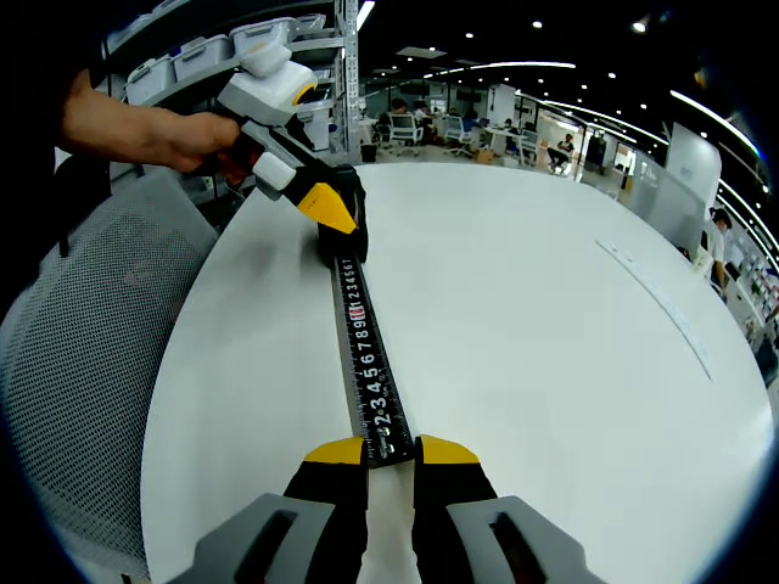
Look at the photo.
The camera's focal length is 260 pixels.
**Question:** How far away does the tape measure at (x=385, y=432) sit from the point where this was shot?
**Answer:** Close to 11.1 centimetres.

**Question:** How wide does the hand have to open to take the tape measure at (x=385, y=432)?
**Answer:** Just about 2.3 centimetres.

